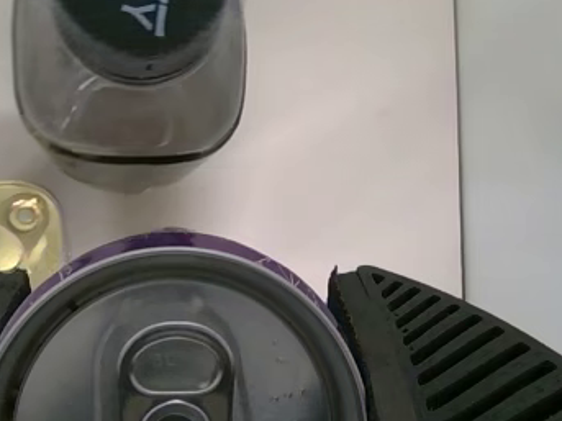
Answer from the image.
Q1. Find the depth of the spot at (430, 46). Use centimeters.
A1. 33.8cm

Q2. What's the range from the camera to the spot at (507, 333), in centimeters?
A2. 9.4cm

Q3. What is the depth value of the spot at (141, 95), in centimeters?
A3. 16.1cm

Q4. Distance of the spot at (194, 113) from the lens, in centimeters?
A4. 17.2cm

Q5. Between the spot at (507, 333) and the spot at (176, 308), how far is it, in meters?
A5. 0.047m

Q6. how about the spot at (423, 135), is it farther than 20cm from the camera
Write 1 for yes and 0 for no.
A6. 1

